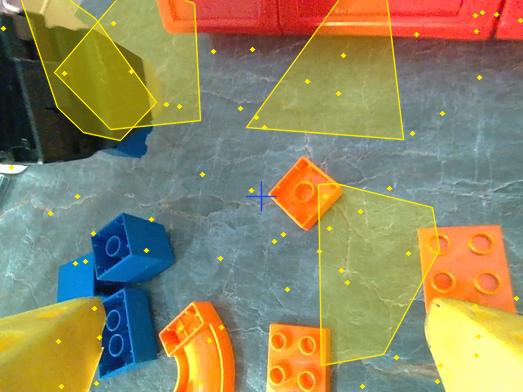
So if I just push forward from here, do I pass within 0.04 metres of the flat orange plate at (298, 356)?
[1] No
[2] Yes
1
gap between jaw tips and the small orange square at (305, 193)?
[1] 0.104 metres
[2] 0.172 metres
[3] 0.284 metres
1
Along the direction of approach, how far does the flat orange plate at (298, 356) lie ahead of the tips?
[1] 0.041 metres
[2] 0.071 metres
1
